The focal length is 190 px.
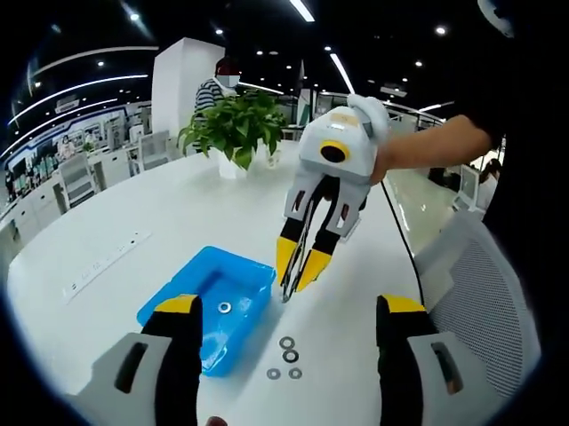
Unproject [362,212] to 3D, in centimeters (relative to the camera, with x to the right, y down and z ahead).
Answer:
(21.8, -0.3, 52.2)

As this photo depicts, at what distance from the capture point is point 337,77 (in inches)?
169.31

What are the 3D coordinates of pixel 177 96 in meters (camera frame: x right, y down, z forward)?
(-1.772, -1.882, 2.178)

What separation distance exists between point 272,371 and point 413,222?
272.8 centimetres

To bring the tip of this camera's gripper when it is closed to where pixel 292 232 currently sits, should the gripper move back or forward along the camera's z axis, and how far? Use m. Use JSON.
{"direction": "forward", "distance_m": 0.074}

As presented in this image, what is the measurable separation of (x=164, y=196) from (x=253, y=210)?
0.338m

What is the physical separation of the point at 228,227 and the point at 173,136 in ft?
9.941

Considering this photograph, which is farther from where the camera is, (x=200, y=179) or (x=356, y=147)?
(x=200, y=179)

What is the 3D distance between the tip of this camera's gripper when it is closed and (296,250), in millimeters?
71

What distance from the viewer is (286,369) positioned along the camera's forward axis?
6.45 inches

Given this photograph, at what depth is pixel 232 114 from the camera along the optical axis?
54.8cm

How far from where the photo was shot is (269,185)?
65.5 centimetres

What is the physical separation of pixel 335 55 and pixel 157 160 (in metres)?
4.080

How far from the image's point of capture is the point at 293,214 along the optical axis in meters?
0.196

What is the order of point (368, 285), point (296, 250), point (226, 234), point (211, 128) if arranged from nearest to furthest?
point (296, 250), point (368, 285), point (226, 234), point (211, 128)

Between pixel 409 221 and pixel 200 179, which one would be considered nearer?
pixel 200 179

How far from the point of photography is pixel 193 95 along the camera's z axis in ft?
7.901

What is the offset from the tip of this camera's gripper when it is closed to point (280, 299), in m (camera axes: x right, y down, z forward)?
(-0.015, 0.070, 0.145)

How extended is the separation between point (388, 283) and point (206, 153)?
68.5 cm

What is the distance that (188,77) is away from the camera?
7.127 ft

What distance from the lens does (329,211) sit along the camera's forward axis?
7.49 inches

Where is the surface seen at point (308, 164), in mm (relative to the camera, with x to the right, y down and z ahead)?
(22, -53, 197)

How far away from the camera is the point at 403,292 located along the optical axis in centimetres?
26.7

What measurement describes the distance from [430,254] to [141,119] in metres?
6.198

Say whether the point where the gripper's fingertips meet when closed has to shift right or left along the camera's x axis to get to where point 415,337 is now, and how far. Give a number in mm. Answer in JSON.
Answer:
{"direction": "right", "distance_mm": 50}

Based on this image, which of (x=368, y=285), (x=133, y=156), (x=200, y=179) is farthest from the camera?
(x=133, y=156)

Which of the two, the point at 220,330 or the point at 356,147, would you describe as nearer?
the point at 356,147
